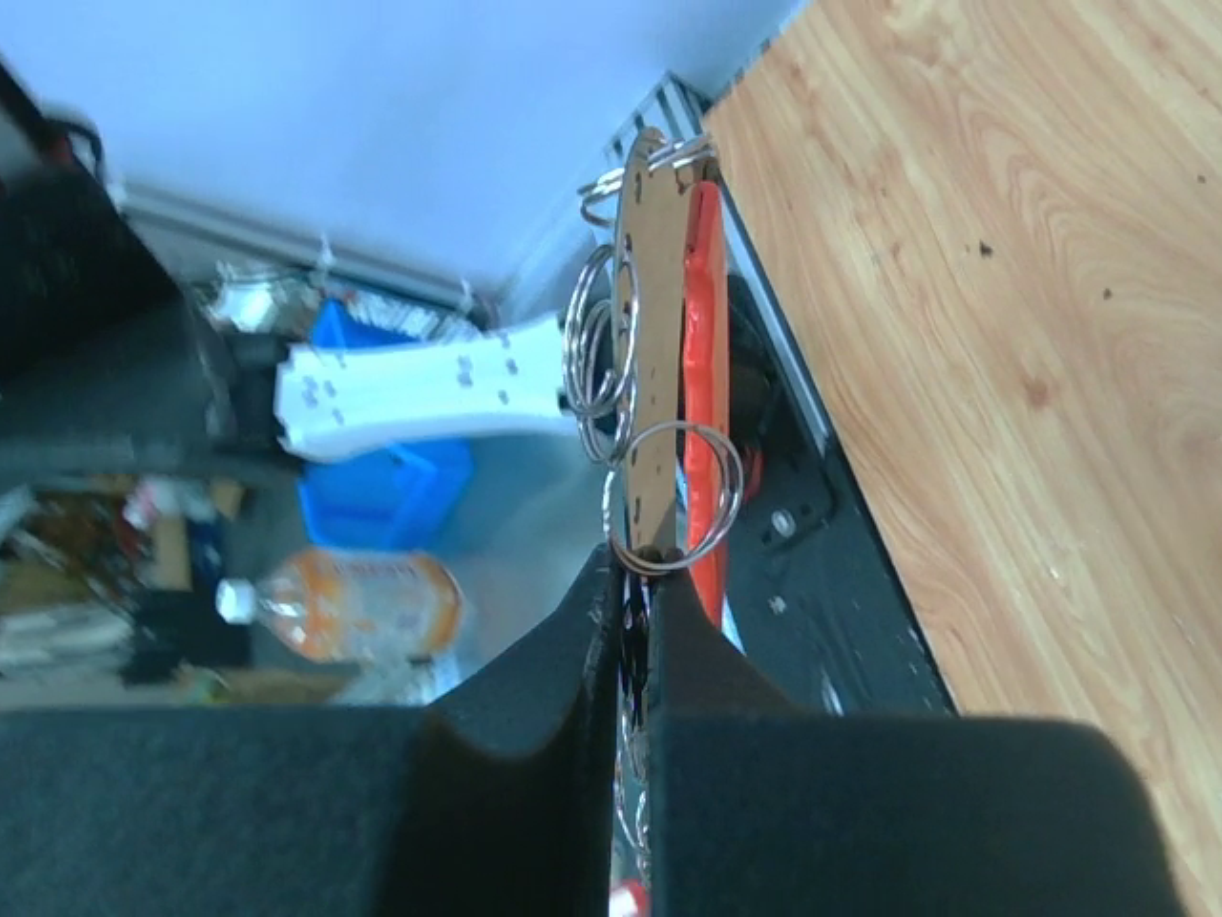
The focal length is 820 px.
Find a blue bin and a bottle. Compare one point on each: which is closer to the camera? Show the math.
Blue bin: pixel (377, 497), depth: about 88.4 cm
Bottle: pixel (359, 606), depth: about 71.4 cm
Depths: 71.4 < 88.4
Closer: bottle
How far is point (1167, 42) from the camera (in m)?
0.40
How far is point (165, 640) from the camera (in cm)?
329.8
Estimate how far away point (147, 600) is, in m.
3.39
